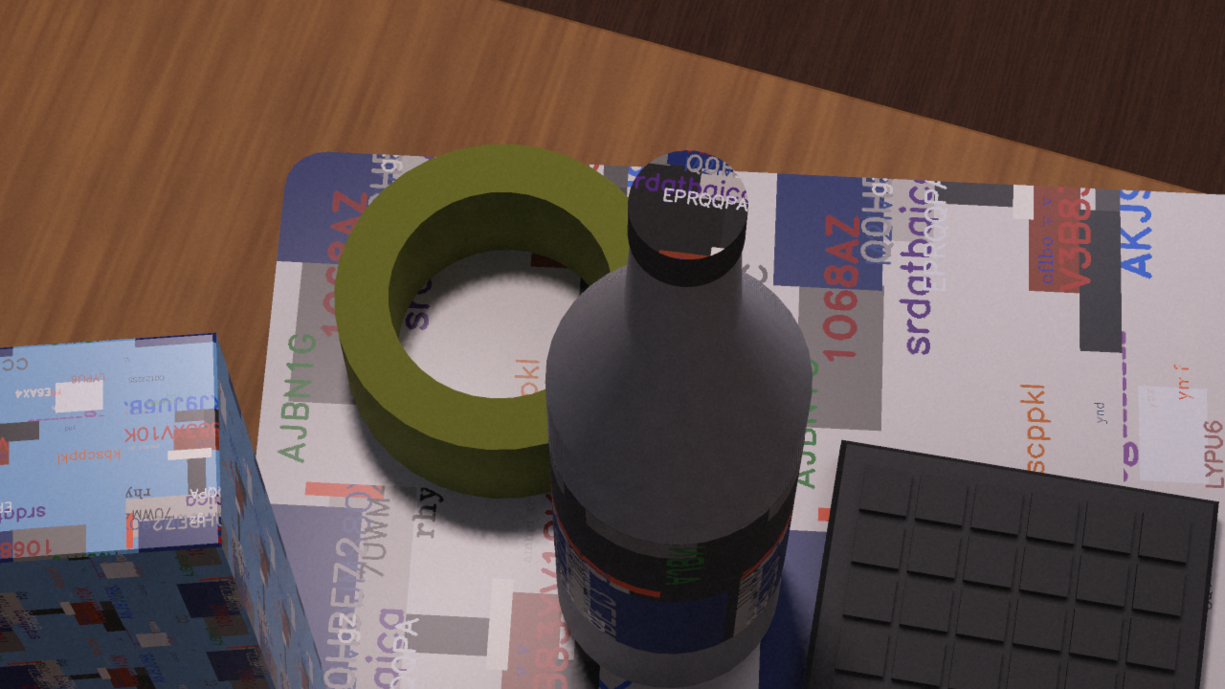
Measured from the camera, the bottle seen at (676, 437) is 81.7 cm away.
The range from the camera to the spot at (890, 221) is 107.4 cm.
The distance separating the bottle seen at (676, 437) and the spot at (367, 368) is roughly 20.9 cm.
